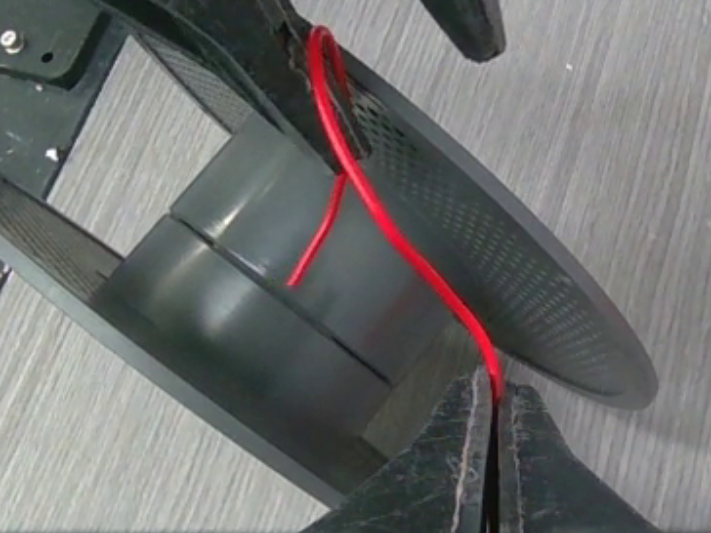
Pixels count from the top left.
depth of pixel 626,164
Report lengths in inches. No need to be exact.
About 13 inches.
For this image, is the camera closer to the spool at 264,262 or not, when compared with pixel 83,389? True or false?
True.
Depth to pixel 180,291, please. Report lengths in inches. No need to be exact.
About 8 inches.
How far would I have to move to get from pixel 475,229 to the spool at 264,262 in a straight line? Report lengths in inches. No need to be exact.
About 2 inches.
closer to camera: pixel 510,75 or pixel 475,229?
Pixel 475,229.
